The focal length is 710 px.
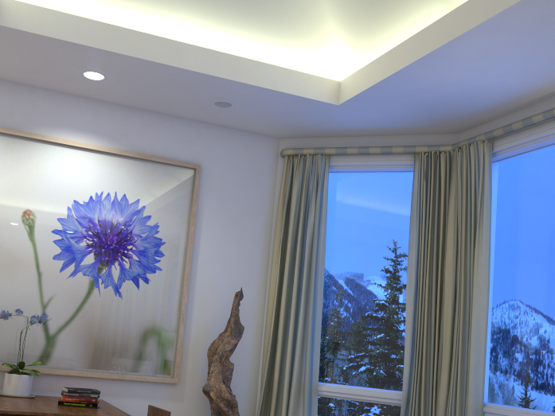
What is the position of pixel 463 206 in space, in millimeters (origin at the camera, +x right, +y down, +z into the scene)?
(1132, -6, 4383)

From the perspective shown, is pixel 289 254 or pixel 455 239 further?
pixel 289 254

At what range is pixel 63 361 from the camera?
13.8ft

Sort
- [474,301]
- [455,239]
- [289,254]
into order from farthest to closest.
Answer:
[289,254]
[455,239]
[474,301]

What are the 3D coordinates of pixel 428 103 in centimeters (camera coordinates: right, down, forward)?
(87, -60, 419)

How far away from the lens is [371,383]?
15.0 ft

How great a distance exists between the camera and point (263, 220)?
493 cm

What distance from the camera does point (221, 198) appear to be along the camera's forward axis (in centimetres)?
482

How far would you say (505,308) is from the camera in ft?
13.5

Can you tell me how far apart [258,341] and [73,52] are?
2.23m

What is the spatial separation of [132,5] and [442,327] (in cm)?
264

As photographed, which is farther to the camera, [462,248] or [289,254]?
[289,254]

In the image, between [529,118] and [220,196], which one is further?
[220,196]

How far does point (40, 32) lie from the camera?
3641 mm

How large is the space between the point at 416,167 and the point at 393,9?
1199mm

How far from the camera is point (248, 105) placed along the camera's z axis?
4.45 metres

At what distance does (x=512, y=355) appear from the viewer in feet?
13.1

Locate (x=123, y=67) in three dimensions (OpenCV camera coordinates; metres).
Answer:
(-0.87, -0.79, 3.99)

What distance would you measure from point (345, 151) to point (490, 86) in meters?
1.18

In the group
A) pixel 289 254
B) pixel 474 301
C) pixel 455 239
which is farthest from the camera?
pixel 289 254

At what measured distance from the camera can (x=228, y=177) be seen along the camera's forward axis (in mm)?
4863

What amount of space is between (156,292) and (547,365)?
2348mm

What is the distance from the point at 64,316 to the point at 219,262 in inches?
42.7
